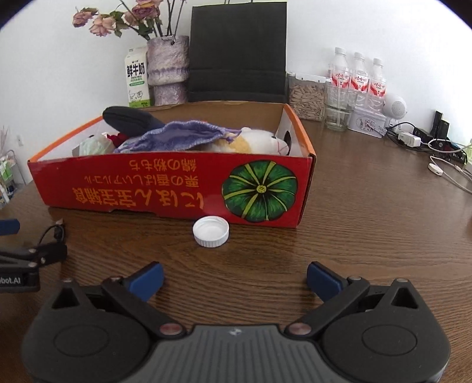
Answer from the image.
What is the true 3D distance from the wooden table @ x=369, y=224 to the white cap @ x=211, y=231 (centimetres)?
16.1 cm
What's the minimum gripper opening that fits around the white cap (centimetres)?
3.0 cm
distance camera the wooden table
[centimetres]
20.0 cm
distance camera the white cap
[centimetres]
17.8 cm
